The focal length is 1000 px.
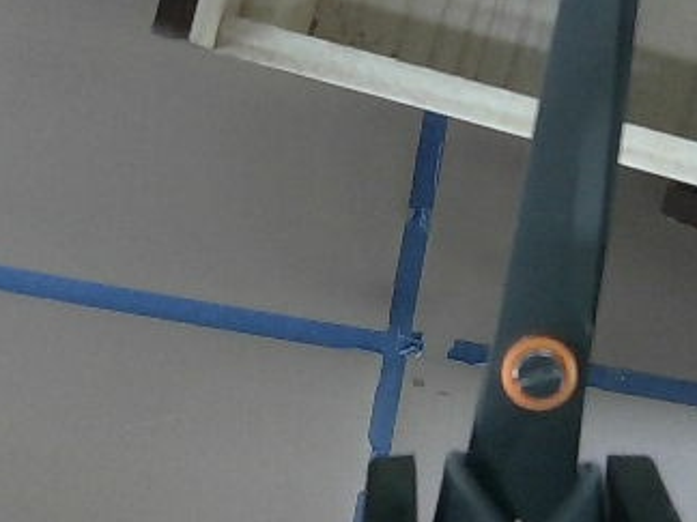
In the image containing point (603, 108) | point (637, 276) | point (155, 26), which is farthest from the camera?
point (637, 276)

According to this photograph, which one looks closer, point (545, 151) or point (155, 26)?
point (545, 151)

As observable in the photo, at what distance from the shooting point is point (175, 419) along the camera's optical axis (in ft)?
1.391

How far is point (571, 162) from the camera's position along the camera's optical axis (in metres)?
0.141

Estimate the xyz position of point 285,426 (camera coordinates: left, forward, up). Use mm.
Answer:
(25, 420, -67)

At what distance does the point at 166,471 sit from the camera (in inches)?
16.82

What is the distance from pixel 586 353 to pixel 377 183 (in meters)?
0.263

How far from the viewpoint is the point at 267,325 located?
415 mm

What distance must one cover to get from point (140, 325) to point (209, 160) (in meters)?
0.073

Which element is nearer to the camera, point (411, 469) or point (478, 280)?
point (411, 469)

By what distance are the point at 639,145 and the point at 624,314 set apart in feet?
0.591

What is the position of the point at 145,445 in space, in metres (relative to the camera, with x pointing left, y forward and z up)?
(0.083, 0.426, -0.075)

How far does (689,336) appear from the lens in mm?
401

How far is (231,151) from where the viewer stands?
406 mm

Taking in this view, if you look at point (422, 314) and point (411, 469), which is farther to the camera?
point (422, 314)

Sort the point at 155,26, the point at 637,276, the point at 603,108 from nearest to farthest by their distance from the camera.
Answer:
the point at 603,108
the point at 155,26
the point at 637,276

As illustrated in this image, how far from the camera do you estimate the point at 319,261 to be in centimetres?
40.9

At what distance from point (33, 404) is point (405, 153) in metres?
0.184

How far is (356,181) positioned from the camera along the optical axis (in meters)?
0.404

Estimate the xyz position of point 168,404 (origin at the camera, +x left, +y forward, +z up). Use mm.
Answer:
(73, 423, -58)

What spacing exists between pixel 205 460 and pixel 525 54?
231 mm

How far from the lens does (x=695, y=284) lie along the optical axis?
0.397 metres

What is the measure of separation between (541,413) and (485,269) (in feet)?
0.853
